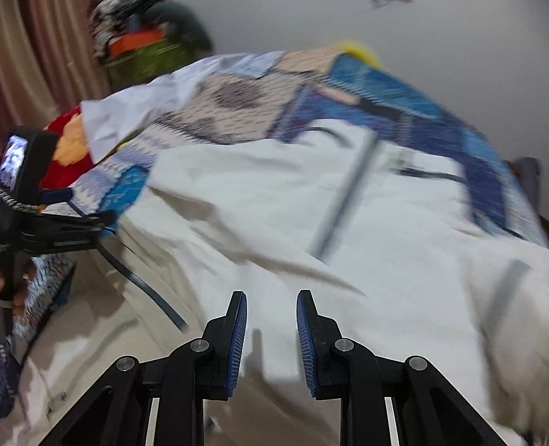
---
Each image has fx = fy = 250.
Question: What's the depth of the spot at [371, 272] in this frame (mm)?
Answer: Around 190 mm.

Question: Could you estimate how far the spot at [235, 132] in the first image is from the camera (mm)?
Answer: Looks like 396 mm.

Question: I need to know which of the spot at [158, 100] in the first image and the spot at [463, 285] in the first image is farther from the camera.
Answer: The spot at [158, 100] in the first image, I'd say.

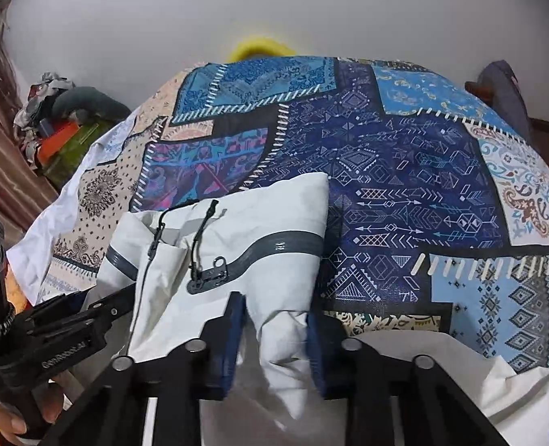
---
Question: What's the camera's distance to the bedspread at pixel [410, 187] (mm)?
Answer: Looks like 150 mm.

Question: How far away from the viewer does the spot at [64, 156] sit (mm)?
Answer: That's 950 mm.

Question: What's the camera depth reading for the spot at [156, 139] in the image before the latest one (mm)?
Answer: Approximately 389 mm.

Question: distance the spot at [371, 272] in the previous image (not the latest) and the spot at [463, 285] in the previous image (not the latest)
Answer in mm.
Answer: Looks like 92 mm.

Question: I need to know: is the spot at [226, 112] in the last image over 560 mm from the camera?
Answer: no

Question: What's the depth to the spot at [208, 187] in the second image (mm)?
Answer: I'd say 282 mm.

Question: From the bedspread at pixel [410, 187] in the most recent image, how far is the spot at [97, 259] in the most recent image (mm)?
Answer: I get 379 mm.

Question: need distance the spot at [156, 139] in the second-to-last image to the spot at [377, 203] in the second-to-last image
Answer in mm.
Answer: Just about 373 mm.

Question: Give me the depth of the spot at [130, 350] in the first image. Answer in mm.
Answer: I'd estimate 187 mm.

